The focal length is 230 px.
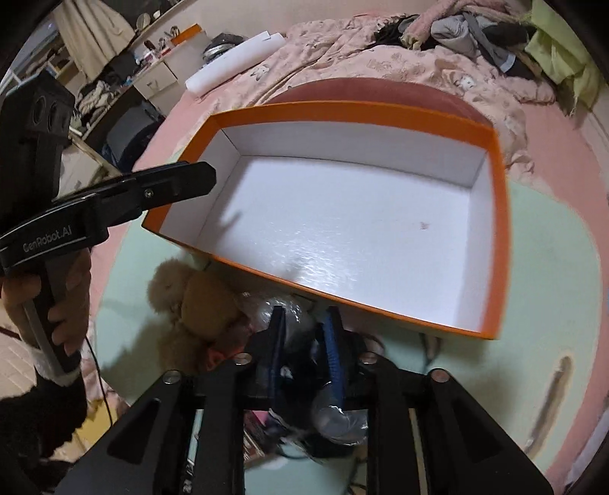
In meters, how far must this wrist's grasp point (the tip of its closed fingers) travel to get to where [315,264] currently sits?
0.059

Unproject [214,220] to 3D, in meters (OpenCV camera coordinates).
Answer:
(-0.096, -0.038, 0.236)

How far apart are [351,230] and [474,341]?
4.91 inches

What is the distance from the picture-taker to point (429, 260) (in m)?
0.149

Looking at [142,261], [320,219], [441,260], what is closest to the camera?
[441,260]

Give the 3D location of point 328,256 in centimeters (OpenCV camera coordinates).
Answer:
(1.8, 0.0, 17.8)

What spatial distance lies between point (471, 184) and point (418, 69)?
0.371 meters

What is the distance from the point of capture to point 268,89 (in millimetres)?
545

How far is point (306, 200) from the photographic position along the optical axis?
7.92 inches

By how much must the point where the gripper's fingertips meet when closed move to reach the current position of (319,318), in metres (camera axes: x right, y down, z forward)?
(0.010, 0.008, 0.036)

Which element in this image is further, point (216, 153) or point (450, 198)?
point (216, 153)

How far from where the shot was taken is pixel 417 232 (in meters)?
0.158

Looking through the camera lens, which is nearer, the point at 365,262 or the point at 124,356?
the point at 365,262

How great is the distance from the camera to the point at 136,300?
0.839 ft

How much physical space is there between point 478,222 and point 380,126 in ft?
0.318

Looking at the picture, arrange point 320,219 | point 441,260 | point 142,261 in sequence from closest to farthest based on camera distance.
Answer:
point 441,260, point 320,219, point 142,261

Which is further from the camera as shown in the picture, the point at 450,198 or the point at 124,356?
the point at 124,356

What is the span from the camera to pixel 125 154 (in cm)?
123.7

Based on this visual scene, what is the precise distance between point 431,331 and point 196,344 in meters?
0.174

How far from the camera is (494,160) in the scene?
10.4 cm

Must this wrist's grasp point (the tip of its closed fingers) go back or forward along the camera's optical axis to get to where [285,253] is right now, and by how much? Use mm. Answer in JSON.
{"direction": "forward", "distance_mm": 62}

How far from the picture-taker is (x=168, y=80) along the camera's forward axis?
34.05 inches

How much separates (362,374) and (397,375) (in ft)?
0.040

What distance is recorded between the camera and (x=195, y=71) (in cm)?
93.5

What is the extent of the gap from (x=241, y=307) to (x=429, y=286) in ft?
0.455

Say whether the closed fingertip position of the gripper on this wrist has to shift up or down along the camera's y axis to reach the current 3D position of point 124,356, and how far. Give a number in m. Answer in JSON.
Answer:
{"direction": "down", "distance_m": 0.105}

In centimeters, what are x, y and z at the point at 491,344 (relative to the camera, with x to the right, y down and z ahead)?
(12.9, 6.1, 11.6)
